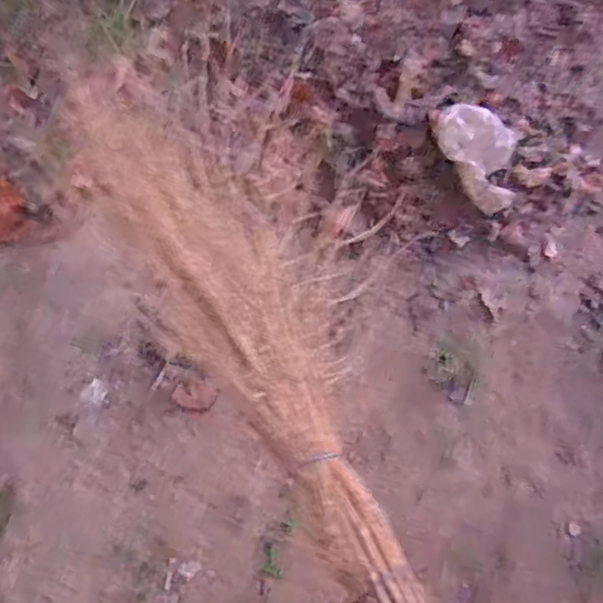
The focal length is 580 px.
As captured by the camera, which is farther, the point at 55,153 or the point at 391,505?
the point at 55,153

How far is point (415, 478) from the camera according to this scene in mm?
1269

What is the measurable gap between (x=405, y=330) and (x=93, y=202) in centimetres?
81.4

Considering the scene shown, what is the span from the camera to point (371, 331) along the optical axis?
54.25 inches

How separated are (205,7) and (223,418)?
52.22 inches

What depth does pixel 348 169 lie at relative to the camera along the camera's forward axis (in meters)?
1.33

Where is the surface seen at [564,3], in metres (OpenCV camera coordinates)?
(0.830, -0.942, 1.843)

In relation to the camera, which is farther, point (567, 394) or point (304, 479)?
point (567, 394)

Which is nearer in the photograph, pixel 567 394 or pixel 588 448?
pixel 588 448

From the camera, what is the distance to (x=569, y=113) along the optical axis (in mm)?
1613

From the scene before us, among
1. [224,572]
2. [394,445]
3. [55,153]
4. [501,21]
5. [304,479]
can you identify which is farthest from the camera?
[501,21]

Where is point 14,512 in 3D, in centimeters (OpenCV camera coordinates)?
(-56.3, 41.4, 114.5)

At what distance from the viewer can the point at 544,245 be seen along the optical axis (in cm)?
148.2

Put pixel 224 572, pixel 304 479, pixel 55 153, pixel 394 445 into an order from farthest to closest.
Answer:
pixel 55 153 → pixel 394 445 → pixel 224 572 → pixel 304 479

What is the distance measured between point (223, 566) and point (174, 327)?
514 millimetres

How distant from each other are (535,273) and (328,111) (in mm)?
653

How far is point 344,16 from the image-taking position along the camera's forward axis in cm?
169.9

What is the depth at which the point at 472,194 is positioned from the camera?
145.3 centimetres

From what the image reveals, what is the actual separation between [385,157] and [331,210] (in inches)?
13.76

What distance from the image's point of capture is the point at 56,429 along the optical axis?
1216 mm

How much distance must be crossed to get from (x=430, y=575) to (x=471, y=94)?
3.818 ft

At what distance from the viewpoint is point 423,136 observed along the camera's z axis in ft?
4.71

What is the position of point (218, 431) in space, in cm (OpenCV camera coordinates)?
(-18.1, 28.5, 128.3)
